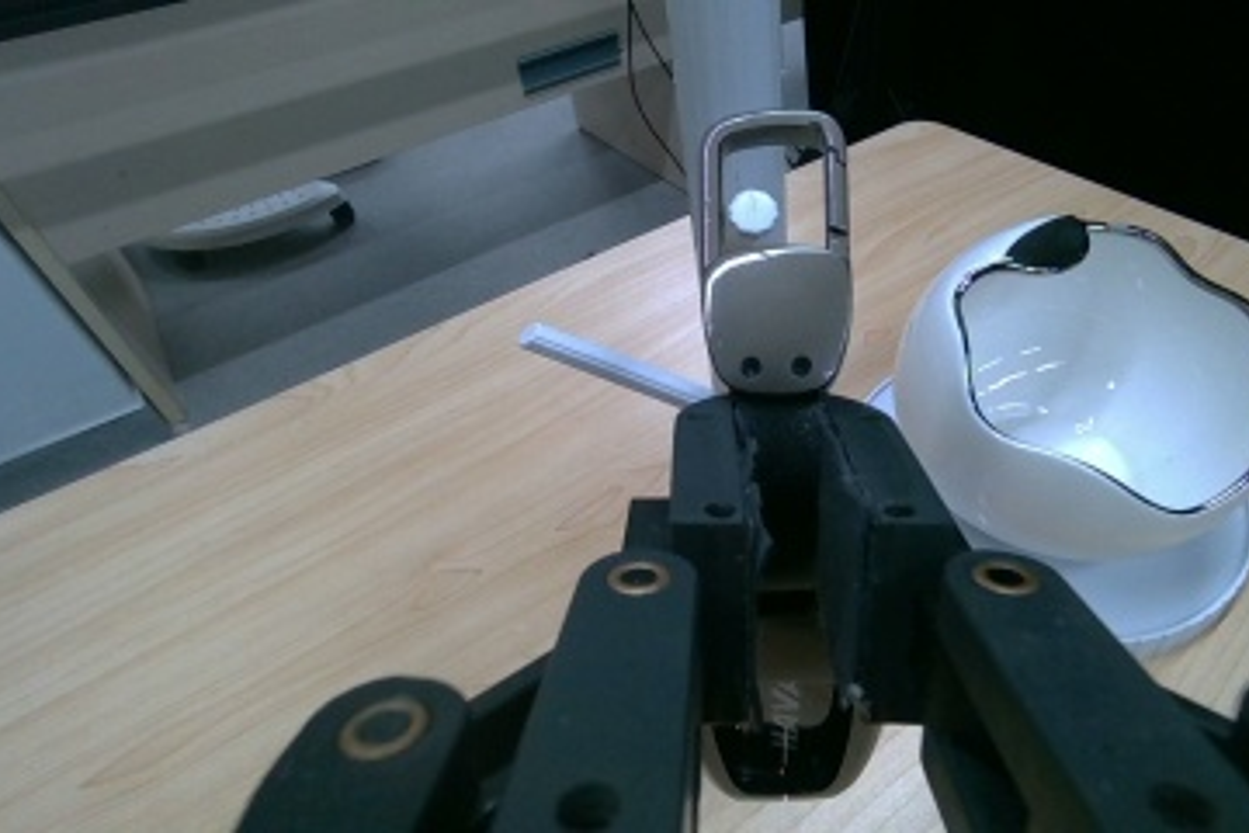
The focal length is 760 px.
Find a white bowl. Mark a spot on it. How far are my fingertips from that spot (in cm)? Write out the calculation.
Where the fingertips would meet: at (765, 466), depth ≈ 11.4 cm
White bowl: at (1087, 373), depth ≈ 32.8 cm
Forward = object depth - fingertip depth = 32.8 - 11.4 = 21.4 cm
Right of the fingertips ≈ 15.9 cm
Down from the fingertips ≈ -2.7 cm
Straight-line distance = √(forward² + right² + down²) = √(21.4² + 15.9² + (-2.7)²) = 26.8 cm
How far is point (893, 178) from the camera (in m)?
0.556
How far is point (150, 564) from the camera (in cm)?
34.9
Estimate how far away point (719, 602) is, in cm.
8.0
